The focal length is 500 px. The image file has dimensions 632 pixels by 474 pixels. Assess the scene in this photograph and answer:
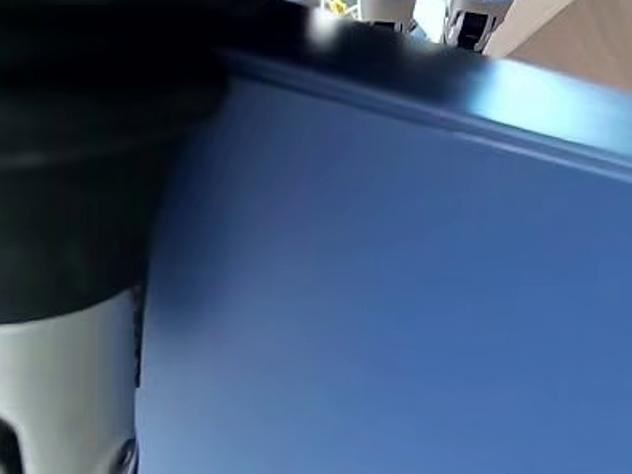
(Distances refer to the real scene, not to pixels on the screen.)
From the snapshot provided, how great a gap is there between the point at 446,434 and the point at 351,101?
7.2 cm

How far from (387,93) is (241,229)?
3.5 centimetres

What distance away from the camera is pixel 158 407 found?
123 mm

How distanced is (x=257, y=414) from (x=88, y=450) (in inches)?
1.41

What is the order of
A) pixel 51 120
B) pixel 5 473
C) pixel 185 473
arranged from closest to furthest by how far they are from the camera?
pixel 51 120, pixel 5 473, pixel 185 473

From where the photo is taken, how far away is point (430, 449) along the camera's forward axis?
0.110 meters

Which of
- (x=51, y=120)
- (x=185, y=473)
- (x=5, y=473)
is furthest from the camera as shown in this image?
(x=185, y=473)

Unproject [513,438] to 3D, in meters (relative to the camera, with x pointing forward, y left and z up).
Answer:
(0.106, -0.039, -0.040)

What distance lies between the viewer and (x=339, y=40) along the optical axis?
0.087 m

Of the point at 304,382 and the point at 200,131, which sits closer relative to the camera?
the point at 200,131

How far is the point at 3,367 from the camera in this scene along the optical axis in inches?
3.28

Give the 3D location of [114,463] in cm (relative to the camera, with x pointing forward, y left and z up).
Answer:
(11.0, 4.4, -4.9)

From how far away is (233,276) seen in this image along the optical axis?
0.317ft

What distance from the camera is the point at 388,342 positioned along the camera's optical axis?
3.84 inches

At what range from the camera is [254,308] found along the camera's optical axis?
0.099 metres

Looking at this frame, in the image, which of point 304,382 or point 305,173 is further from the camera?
point 304,382

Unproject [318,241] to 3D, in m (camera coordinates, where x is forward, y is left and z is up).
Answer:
(0.089, 0.000, -0.001)

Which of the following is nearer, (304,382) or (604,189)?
(604,189)

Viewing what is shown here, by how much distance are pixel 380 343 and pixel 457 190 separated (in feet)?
0.110

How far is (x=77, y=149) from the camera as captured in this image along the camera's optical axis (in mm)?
77

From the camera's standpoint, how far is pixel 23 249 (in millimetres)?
83

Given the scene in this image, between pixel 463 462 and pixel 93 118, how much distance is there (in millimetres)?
99

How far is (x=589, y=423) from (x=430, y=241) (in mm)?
50
